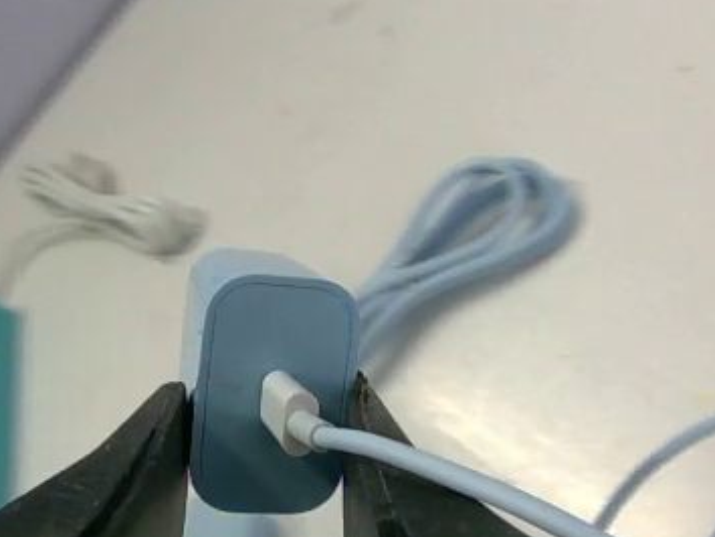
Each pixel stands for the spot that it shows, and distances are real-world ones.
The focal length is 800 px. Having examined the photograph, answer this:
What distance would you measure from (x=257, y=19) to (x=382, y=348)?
0.33m

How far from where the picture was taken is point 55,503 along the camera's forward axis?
0.273ft

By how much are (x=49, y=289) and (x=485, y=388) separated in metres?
0.36

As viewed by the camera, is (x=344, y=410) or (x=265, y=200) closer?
(x=344, y=410)

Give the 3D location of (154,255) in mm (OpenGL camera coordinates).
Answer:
(-144, 9, -555)

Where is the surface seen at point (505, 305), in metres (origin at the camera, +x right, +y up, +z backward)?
(0.075, -0.019, -0.414)

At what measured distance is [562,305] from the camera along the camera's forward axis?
400mm

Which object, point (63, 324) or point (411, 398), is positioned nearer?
point (411, 398)

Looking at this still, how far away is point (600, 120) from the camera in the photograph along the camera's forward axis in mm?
442

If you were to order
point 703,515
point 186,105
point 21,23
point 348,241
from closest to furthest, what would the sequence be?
point 703,515
point 348,241
point 186,105
point 21,23

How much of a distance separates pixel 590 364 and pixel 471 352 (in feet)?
0.20

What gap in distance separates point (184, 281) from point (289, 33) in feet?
0.69

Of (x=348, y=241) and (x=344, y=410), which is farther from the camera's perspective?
(x=348, y=241)

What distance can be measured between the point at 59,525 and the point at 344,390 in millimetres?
66

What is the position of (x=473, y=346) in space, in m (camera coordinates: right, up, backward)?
(0.059, -0.040, -0.412)

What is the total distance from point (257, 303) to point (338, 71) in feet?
1.48

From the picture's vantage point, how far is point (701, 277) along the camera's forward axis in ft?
1.24

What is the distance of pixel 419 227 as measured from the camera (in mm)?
427

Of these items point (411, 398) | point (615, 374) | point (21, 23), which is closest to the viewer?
point (615, 374)

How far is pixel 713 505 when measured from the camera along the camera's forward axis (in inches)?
12.96

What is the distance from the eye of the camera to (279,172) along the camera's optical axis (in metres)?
0.54

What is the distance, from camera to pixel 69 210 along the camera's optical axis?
59.0 centimetres

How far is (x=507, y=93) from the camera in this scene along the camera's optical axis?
0.48m
